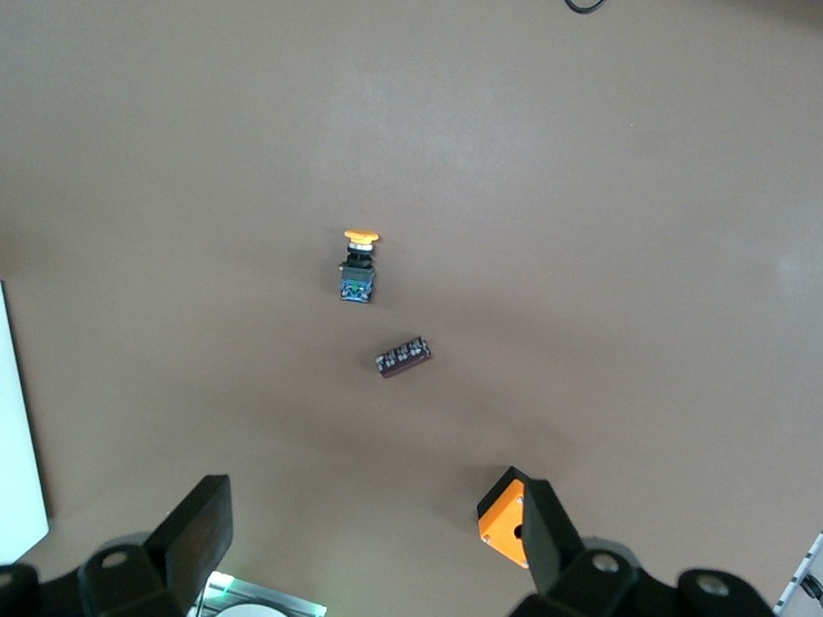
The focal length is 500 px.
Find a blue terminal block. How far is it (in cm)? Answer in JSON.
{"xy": [355, 270], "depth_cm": 56.6}
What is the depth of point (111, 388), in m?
0.642
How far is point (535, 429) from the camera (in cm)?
62.9
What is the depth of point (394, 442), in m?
0.641
